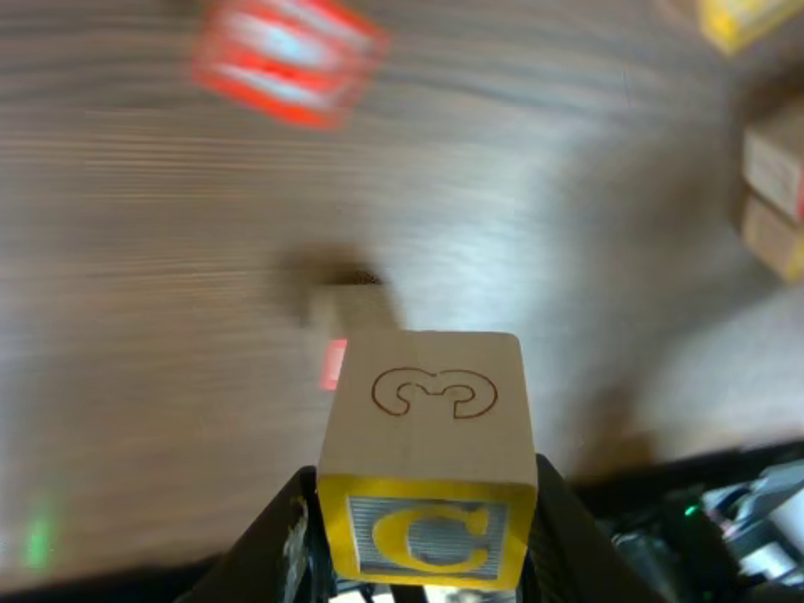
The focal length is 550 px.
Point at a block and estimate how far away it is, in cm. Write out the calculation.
Pixel: (427, 466)
Edge pixels: (321, 455), (535, 462)
Span in the image = √((535 − 321)² + (462 − 455)²) = 214 px
Physical span ≈ 2.8 cm
Depth = focal length × physical span / span in the image = 550 × 2.8 / 214 = 7.2 cm
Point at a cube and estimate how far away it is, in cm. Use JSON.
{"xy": [799, 250], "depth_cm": 24.7}
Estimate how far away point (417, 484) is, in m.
0.068
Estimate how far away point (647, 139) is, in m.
0.213
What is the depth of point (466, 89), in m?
0.177
